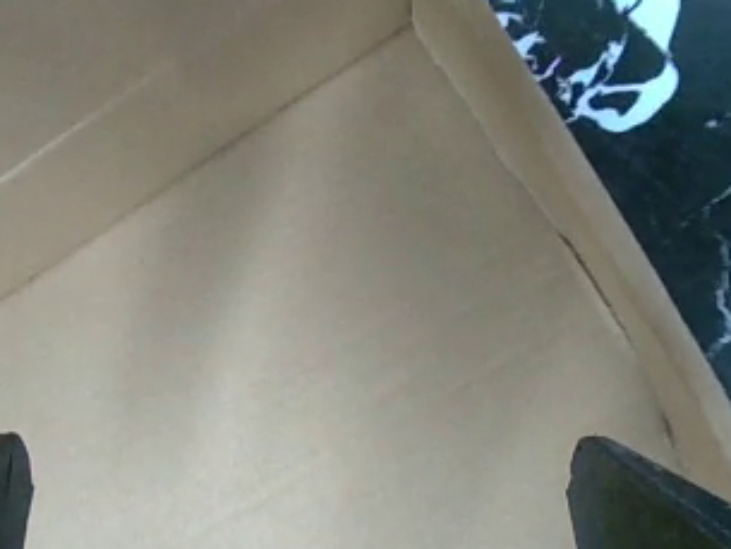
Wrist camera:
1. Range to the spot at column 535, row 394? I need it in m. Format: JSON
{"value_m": 0.226}
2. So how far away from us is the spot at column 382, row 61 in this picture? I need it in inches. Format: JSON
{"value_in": 9.0}
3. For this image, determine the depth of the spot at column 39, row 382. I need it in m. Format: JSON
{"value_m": 0.245}
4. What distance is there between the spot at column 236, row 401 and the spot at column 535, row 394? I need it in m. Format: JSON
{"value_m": 0.075}
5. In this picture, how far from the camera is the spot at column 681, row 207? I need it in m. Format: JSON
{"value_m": 0.220}
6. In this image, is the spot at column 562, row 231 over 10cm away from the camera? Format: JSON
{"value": true}
